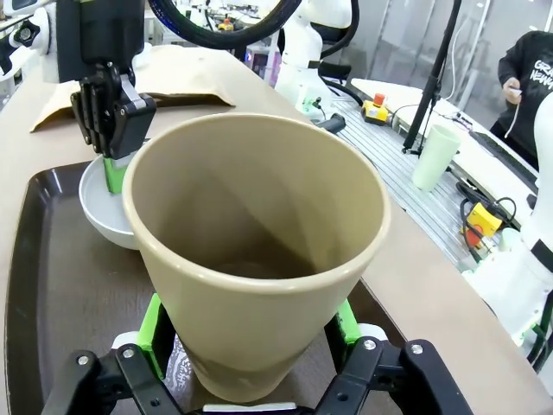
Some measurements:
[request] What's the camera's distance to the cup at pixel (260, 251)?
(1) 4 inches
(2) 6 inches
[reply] 2
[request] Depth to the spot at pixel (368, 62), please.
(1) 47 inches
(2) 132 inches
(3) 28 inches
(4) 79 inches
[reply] 2
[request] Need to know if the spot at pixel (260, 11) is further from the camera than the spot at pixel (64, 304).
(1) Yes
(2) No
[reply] 1
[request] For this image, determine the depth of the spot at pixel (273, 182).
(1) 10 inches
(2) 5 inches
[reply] 2
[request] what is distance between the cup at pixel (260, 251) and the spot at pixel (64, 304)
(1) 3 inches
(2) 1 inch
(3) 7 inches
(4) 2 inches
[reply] 3
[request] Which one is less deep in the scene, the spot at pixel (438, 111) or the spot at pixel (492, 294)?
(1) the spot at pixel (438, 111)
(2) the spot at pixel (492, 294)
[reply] 2
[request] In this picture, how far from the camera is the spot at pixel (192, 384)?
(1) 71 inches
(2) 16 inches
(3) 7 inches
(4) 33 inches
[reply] 3
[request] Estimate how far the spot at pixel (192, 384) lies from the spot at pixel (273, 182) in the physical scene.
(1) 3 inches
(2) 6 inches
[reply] 2
